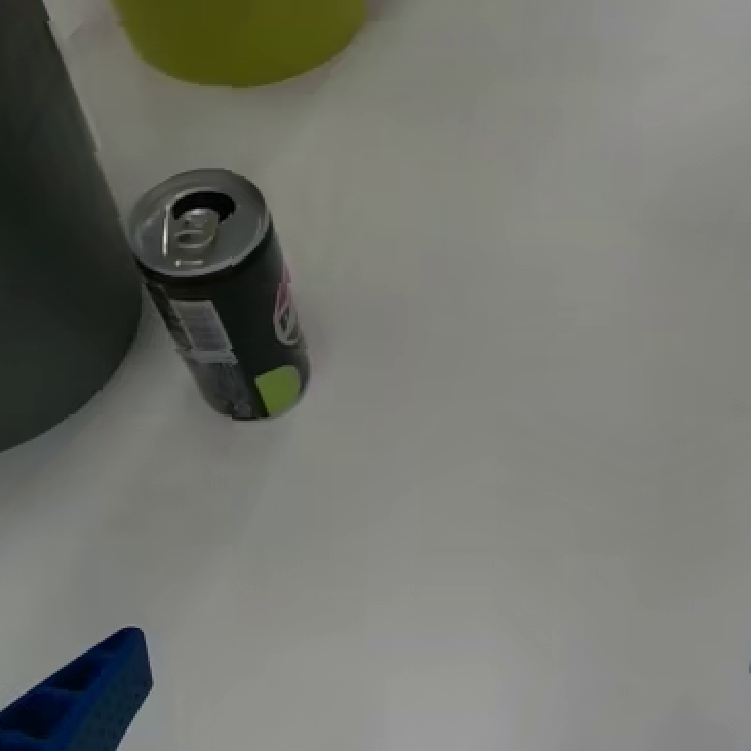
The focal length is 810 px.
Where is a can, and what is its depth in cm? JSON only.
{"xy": [216, 265], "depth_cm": 28.5}
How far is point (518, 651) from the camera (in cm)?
31.4
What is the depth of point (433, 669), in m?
0.311
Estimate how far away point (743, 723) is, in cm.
30.0
